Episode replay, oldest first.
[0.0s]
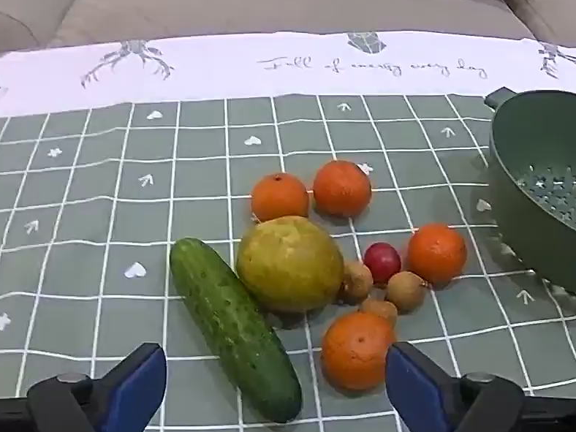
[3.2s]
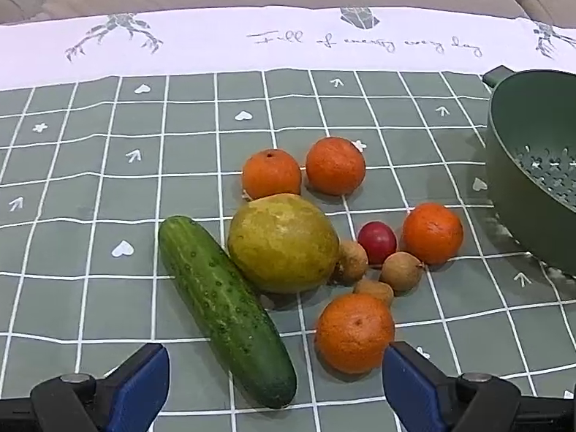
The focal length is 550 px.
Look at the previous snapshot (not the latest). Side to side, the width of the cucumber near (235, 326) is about 39 millimetres.
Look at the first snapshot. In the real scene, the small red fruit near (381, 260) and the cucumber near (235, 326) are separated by 118 millimetres, point to point.
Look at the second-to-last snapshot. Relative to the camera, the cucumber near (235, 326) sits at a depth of 315 millimetres.
